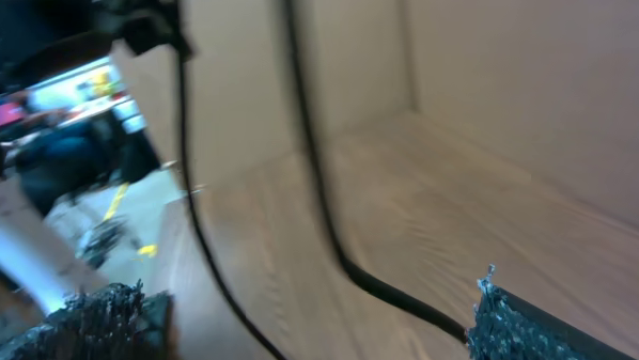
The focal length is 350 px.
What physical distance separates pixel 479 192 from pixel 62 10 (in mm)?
691

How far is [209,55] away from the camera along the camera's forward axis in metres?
0.88

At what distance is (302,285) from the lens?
0.61m

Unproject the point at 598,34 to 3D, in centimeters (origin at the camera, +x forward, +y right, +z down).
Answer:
(48.2, 38.6, -20.1)

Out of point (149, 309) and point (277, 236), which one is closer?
point (149, 309)

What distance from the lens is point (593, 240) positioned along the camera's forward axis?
530 mm

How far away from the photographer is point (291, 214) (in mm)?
793

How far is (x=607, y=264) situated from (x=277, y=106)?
793mm

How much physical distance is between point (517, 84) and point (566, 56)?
0.12m

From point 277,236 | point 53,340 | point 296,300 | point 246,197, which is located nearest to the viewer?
point 53,340

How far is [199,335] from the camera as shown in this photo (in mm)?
570

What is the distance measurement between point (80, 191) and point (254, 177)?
10.171 ft

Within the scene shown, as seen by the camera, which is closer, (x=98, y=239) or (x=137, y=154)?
(x=98, y=239)

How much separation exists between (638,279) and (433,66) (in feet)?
2.05

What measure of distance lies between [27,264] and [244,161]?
0.66 meters

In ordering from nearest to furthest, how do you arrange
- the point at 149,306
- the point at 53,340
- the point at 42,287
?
the point at 53,340, the point at 42,287, the point at 149,306

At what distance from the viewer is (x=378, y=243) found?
64.4 cm

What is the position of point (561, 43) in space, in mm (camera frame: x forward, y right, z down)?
(538, 374, -212)

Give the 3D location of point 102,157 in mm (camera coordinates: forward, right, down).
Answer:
(3323, -2131, -220)

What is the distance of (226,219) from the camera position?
847 mm

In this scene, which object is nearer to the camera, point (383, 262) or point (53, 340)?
point (53, 340)

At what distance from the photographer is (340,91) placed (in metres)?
1.03

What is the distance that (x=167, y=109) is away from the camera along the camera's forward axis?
901 mm
